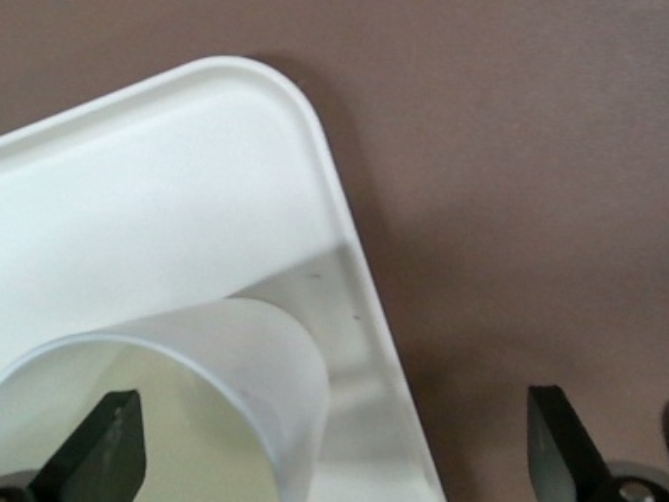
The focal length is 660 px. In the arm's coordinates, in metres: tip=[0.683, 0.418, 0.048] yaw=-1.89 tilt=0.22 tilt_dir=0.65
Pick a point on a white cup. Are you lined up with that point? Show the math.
White cup: at (228, 376)
Spot straight below the gripper: (369, 345)
Gap right in the image ≈ -0.020 m
Gap up in the image ≈ 0.011 m (as if seen from straight overhead; perspective puts the point's pixel below the landing spot)
Image right, in the arm's axes = (cos(yaw), sin(yaw)) = (cos(-1.89), sin(-1.89)) = (-0.314, -0.949)
Image up, in the arm's axes = (-sin(yaw), cos(yaw)) = (0.949, -0.314)
Move = gap right · image right + gap up · image up = -0.020 · (-0.314, -0.949) + 0.011 · (0.949, -0.314) = (0.017, 0.016) m
New position = tip + move = (0.683, 0.418) + (0.017, 0.016) = (0.700, 0.434) m
Distance to move = √(0.017² + 0.016²) = 0.023 m
Lined up (within 0.02 m)? 0.023 ≥ 0.02, so no
